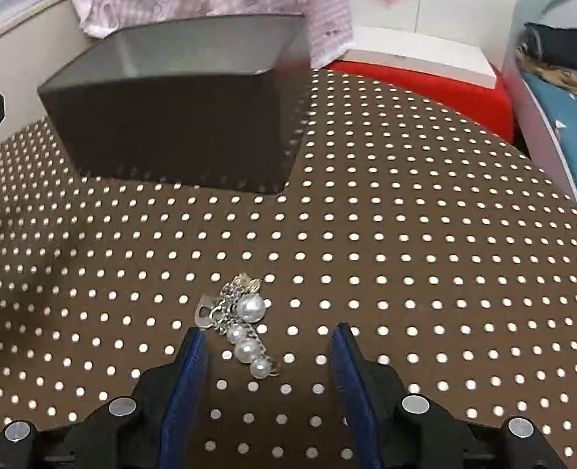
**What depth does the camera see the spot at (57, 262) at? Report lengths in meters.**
0.166m or so.

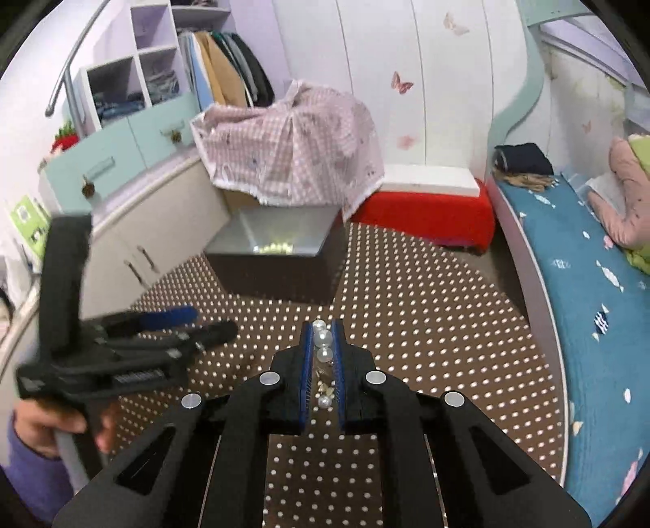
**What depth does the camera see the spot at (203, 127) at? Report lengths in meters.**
0.826m or so.

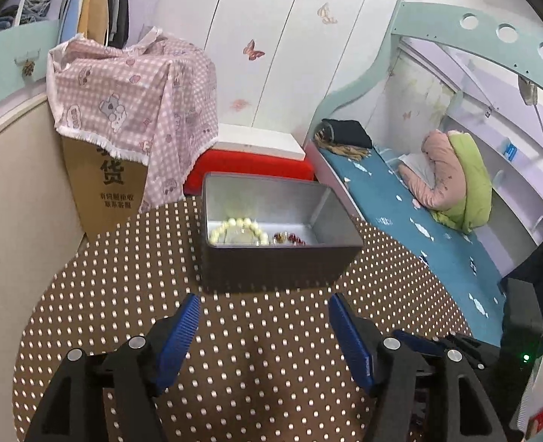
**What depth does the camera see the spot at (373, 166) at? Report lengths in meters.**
1.420m or so.

